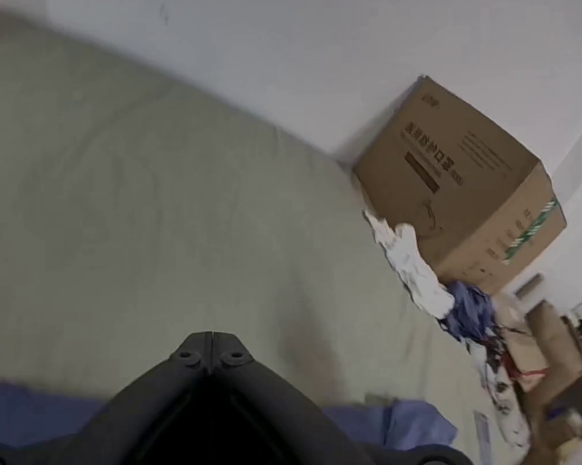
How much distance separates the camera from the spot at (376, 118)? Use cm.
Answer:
124.8 cm
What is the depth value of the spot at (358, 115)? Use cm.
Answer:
121.9 cm
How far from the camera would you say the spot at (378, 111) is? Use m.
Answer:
1.227 m
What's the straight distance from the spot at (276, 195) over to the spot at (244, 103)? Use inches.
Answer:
21.2 in
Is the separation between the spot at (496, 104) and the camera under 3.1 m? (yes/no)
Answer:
yes
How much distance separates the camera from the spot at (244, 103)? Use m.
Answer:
1.080 m
